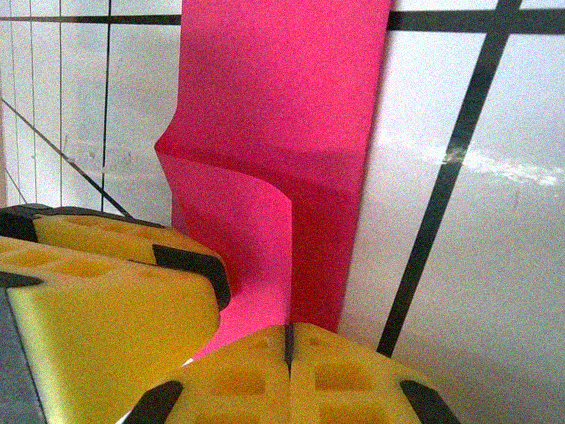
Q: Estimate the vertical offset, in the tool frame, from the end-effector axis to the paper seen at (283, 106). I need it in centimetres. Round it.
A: up: 6cm
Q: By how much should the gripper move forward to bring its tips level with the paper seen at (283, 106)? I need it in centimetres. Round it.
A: 4cm
